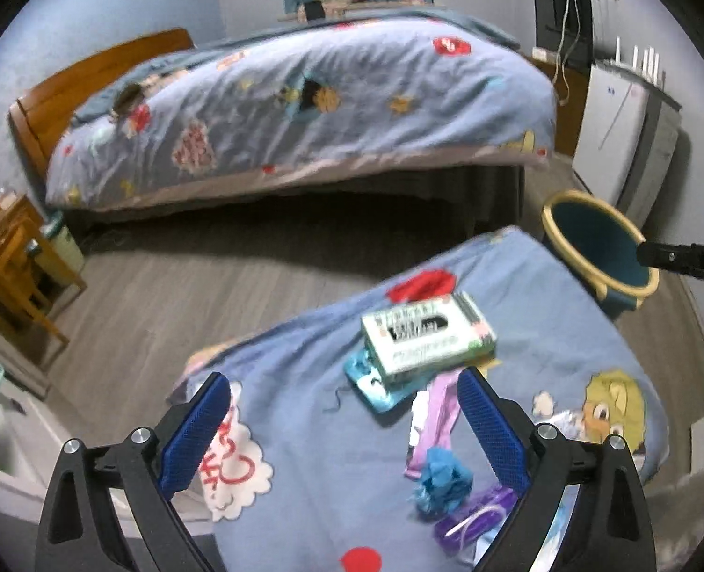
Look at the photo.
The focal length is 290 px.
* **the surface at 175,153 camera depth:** 62 centimeters
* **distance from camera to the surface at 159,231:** 92 centimeters
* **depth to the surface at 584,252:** 47 centimeters
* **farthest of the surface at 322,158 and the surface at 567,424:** the surface at 322,158
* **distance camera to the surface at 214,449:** 23 centimeters
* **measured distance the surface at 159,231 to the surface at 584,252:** 134 centimeters
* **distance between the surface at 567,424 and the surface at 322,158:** 60 centimeters
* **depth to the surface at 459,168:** 53 centimeters
